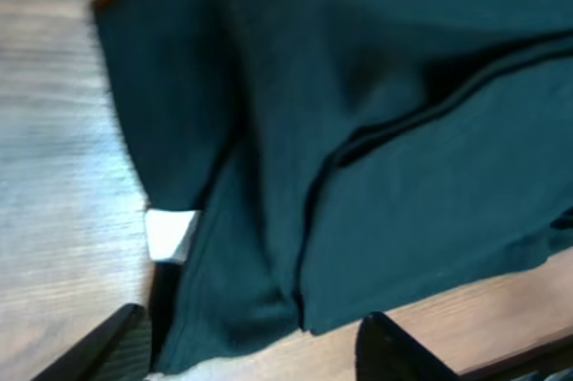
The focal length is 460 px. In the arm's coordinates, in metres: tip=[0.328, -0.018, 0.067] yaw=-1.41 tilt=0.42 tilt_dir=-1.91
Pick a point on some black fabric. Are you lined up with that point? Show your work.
Black fabric: pixel (417, 112)
Where the gripper would land: (171, 138)
Error right in the picture ≈ 0.075 m
Error up in the picture ≈ 0.008 m
Picture right, in the arm's axes = (cos(yaw), sin(yaw)) = (cos(-1.41), sin(-1.41)) = (0.160, -0.987)
Picture up, in the arm's axes = (-sin(yaw), cos(yaw)) = (0.987, 0.160)
Move = error right * picture right + error up * picture up = 0.075 * (0.160, -0.987) + 0.008 * (0.987, 0.160) = (0.020, -0.073) m
Goal = tip + move = (0.328, -0.018) + (0.020, -0.073) = (0.348, -0.091) m
Length of the move = sqrt(0.020^2 + (-0.073)^2) = 0.076 m
Lined up (within 0.02 m)? 0.076 >= 0.02, so no
